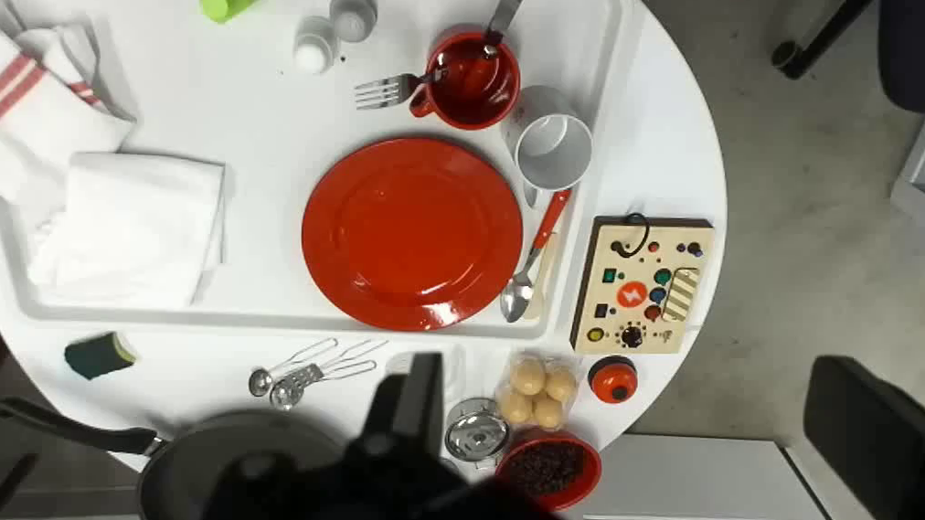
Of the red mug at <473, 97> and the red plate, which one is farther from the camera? red plate
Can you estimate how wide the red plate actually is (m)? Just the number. 0.251
